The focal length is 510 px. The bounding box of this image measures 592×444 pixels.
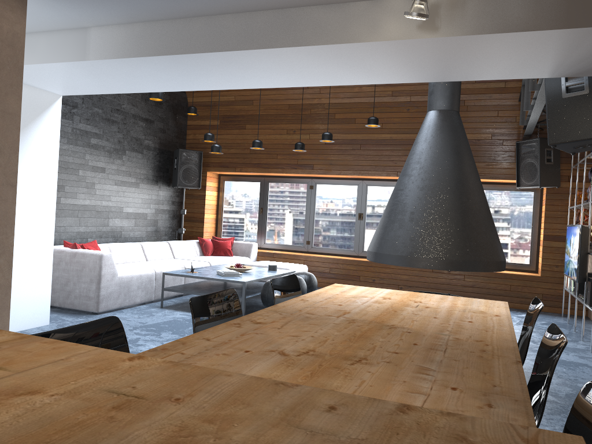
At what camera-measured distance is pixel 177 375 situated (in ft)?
2.77

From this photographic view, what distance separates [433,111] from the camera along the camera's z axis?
177 inches

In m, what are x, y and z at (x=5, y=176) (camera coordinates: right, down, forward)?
(-1.74, -0.27, 3.08)

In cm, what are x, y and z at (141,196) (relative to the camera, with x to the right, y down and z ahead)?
(-264, -41, 875)

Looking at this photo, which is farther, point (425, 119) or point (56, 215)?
point (56, 215)

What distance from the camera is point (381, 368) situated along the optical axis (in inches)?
65.7

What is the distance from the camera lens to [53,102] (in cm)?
492

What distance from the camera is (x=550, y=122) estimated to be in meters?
3.61

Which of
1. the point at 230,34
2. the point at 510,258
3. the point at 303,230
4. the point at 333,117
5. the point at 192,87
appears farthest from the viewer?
the point at 303,230

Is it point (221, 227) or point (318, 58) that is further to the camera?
point (221, 227)

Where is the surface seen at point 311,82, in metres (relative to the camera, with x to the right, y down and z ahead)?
(0.12, -1.07, 3.96)

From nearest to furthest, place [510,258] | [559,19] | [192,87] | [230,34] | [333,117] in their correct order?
[559,19] < [230,34] < [192,87] < [510,258] < [333,117]

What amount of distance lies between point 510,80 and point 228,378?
806 centimetres

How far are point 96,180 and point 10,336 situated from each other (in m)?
7.19

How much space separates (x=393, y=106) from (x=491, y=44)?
18.7ft

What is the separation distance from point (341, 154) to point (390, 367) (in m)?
7.33

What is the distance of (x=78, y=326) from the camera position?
5.31 feet

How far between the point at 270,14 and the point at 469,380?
2521 millimetres

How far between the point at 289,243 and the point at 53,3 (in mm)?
6737

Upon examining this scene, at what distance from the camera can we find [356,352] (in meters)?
1.85

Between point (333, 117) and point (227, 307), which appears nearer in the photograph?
point (227, 307)

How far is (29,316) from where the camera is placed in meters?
4.81

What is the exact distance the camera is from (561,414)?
3.38m
